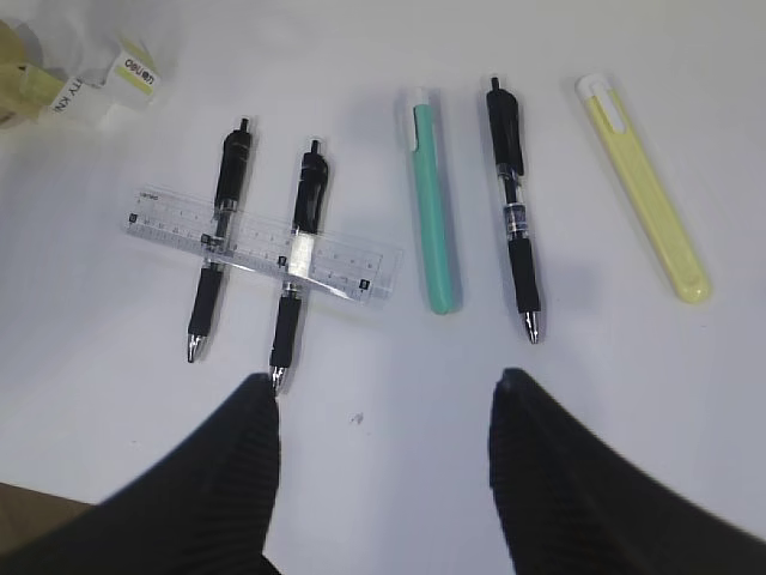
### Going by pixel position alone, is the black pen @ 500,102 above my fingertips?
yes

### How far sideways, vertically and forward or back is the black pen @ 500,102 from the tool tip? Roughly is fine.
right 7 centimetres, up 2 centimetres, forward 23 centimetres

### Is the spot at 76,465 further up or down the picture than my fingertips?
down

